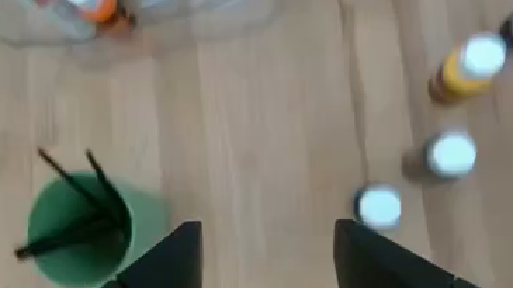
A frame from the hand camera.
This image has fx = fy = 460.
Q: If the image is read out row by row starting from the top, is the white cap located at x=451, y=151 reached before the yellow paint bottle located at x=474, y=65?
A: no
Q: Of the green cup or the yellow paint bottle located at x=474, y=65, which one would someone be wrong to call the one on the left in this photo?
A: the yellow paint bottle
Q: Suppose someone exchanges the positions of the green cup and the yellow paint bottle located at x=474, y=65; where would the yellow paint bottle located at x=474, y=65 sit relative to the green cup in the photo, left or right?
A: left
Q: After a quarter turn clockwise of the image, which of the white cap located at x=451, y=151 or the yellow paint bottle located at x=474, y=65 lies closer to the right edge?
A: the yellow paint bottle
